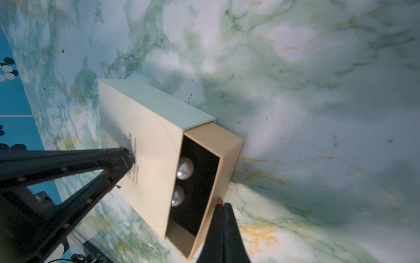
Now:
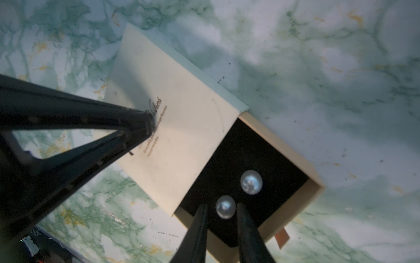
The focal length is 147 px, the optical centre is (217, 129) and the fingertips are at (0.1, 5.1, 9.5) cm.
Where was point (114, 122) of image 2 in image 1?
[92, 164]
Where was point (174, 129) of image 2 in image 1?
[145, 156]
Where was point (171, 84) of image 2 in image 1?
[134, 118]
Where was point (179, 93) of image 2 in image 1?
[141, 124]
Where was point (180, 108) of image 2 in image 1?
[144, 137]
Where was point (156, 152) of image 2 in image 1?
[140, 180]
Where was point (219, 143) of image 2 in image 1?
[177, 163]
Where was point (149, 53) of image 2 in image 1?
[115, 98]
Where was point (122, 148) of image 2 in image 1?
[106, 184]
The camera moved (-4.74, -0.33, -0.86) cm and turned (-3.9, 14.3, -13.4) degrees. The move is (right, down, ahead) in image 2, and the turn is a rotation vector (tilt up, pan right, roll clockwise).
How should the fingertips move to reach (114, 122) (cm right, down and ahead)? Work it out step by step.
In image 1: (92, 164)
Lens distortion: small
Corrected for the turn = (92, 164) rotated by (3.9, -14.3, 13.4) degrees = (6, 119)
Parallax in x = 6 - 114 = -108 px
Pixels from centre = 6 - 217 = -211 px
Depth = (focal length · move right - pixels from centre · move ahead) / parallax = (147 · (-4.74) - (-211) · (-0.86)) / (-108) = (-696.78 - 181.46) / (-108) = -878.24 / (-108) = 8.1 cm
Right of the camera = (x - centre x) · depth / focal length = (114 - 217) · 8.1 / 147 = -5.7 cm
Down from the camera = (y - centre y) · depth / focal length = (122 - 129) · 8.1 / 147 = -0.4 cm
Offset = (right, down, depth) - fingertips = (-5.7, -0.4, 8.1) - (0.1, 5.1, 9.5) = (-5.8, -5.5, -1.4) cm
Would closing now pinch that exact spot? no
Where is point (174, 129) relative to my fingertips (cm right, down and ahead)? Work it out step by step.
In image 1: (145, 156)
Lens distortion: small
Corrected for the turn = (145, 156) rotated by (3.9, -14.3, 13.4) degrees = (89, 125)
Parallax in x = 89 - 174 = -85 px
Pixels from centre = 89 - 217 = -128 px
Depth = (focal length · move right - pixels from centre · move ahead) / parallax = (147 · (-4.74) - (-128) · (-0.86)) / (-85) = (-696.78 - 110.08) / (-85) = -806.86 / (-85) = 9.5 cm
Right of the camera = (x - centre x) · depth / focal length = (174 - 217) · 9.5 / 147 = -2.8 cm
Down from the camera = (y - centre y) · depth / focal length = (129 - 129) · 9.5 / 147 = 0.0 cm
Offset = (right, down, depth) - fingertips = (-2.8, 0.0, 9.5) - (0.1, 5.1, 9.5) = (-2.9, -5.1, 0.0) cm
Would closing now pinch that exact spot? no
